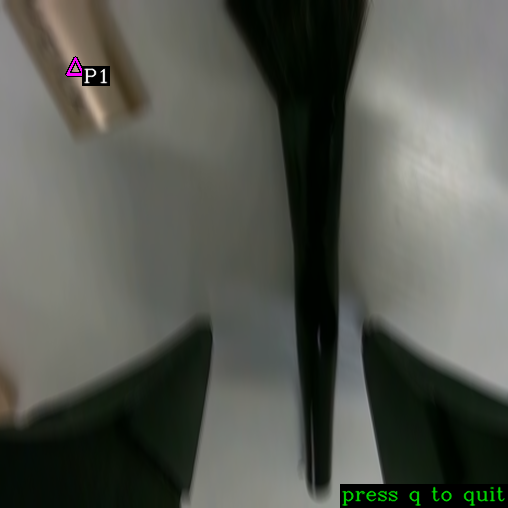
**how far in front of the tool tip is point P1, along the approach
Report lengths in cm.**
It's 2.3 centimetres.

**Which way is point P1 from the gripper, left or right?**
Going by the photo, left.

